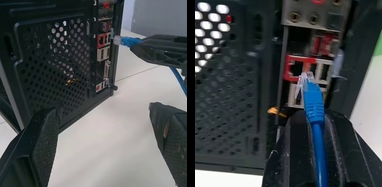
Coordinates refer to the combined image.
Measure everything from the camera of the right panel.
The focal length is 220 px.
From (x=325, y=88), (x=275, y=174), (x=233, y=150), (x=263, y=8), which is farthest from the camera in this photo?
(x=233, y=150)

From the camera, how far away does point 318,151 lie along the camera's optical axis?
7.3 centimetres

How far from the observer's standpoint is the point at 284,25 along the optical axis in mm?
135

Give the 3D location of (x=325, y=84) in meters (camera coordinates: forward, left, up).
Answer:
(0.160, -0.027, 0.006)

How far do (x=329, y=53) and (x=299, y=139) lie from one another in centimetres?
8.9

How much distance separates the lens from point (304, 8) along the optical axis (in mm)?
129

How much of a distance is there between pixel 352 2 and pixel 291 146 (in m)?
0.099

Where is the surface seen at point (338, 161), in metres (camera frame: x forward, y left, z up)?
(0.062, -0.015, -0.020)

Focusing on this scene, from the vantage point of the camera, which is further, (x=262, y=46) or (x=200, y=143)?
(x=200, y=143)

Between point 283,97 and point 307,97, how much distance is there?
7.6 cm

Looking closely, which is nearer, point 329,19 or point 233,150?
point 329,19

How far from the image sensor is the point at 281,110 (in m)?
0.173

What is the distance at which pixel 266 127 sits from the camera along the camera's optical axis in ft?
0.600

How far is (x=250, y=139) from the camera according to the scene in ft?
0.625

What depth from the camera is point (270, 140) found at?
192 millimetres

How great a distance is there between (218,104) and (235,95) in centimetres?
1.7

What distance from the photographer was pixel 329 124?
0.077 m
